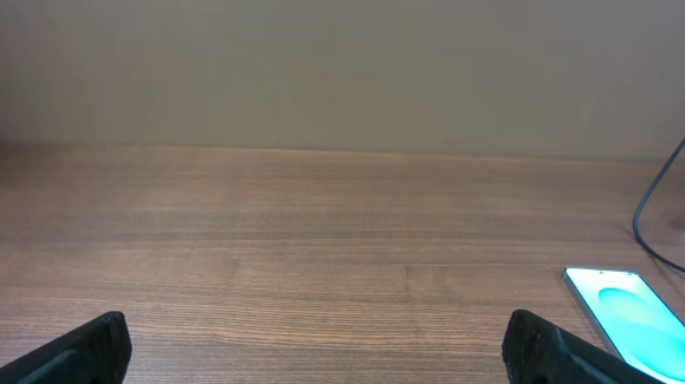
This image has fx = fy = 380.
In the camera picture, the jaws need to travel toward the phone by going down.
